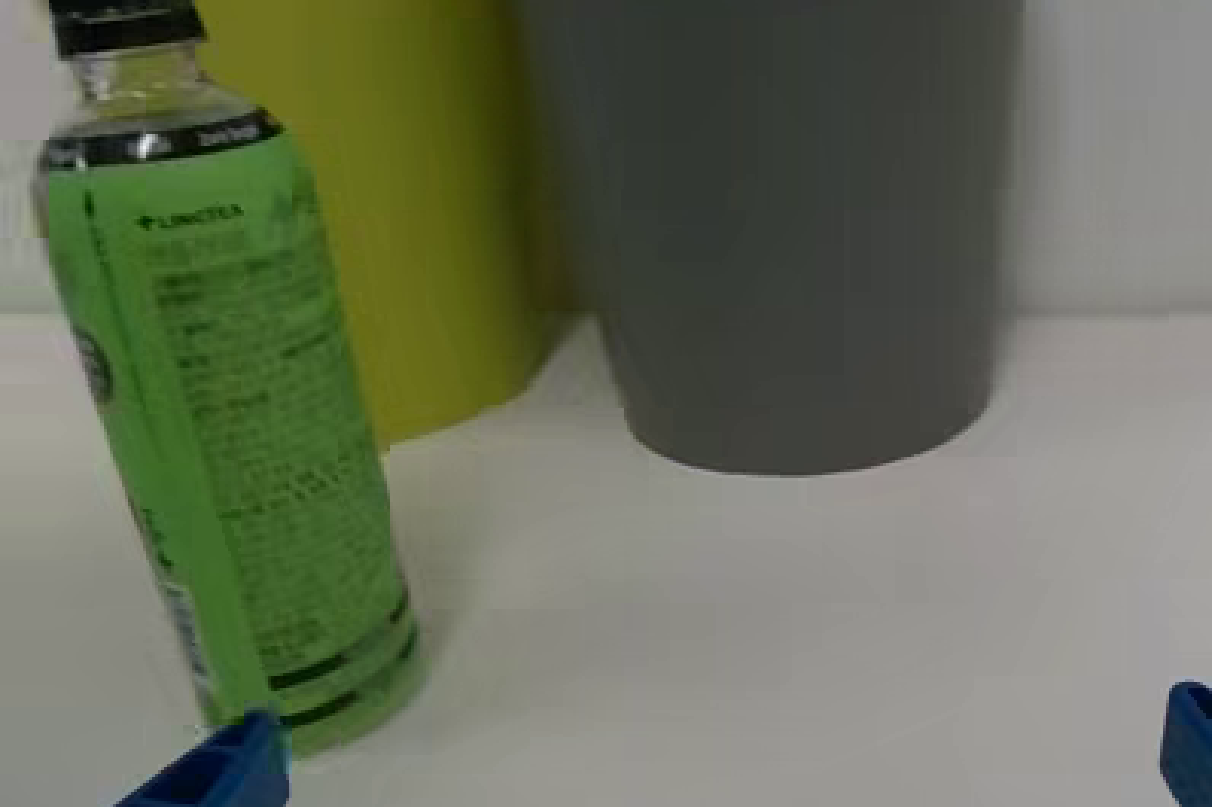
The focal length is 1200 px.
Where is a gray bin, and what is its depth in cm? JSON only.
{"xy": [793, 123], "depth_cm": 38.5}
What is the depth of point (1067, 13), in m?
0.518
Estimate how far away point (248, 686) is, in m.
0.314
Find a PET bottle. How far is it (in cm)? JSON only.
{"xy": [226, 400], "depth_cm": 28.4}
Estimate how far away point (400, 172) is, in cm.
46.4
